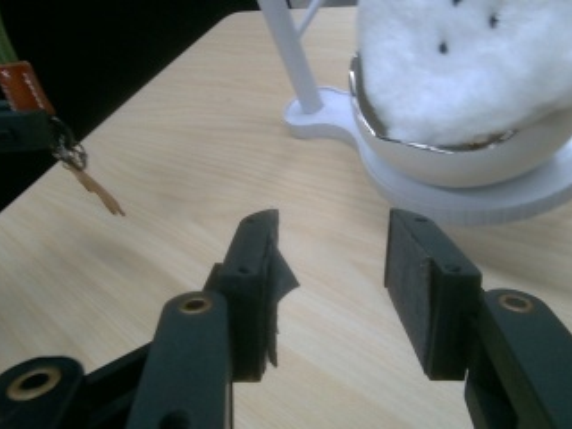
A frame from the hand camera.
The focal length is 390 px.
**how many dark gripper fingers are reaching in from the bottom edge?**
two

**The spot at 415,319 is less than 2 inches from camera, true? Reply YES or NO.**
NO.

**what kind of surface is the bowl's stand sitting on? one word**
table

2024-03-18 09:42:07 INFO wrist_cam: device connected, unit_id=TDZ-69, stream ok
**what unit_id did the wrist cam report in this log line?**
TDZ-69

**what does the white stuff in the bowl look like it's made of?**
soft fluffy fibre, like cotton or plush

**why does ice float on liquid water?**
Water expands as it freezes, so ice is less dense than the liquid.

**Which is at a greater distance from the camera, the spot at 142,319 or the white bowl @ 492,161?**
The spot at 142,319.

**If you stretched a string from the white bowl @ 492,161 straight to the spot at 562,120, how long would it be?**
1.4 inches.

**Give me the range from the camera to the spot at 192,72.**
21.3 inches.

